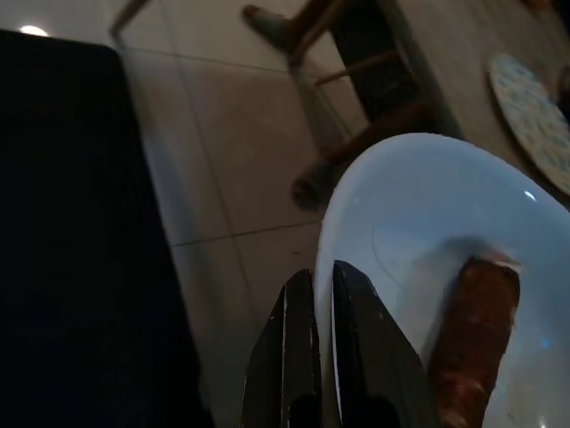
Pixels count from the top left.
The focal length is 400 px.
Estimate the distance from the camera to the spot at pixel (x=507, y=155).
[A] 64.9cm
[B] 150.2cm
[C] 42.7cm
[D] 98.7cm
C
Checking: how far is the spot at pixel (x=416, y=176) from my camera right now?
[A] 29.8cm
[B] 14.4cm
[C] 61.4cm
B
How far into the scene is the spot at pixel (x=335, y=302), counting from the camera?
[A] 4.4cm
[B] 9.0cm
B
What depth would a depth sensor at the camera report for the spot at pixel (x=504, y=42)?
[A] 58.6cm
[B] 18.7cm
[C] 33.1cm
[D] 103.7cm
A
